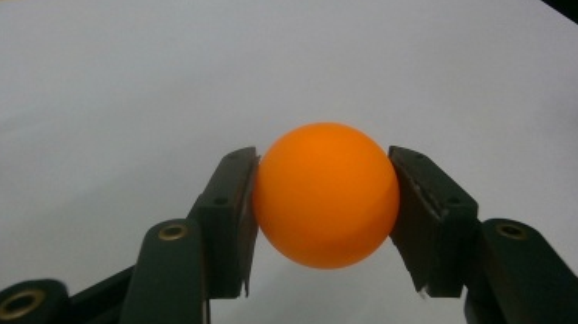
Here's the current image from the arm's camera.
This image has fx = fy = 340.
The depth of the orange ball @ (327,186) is 69 mm.
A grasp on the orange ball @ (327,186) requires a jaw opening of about 35 mm.
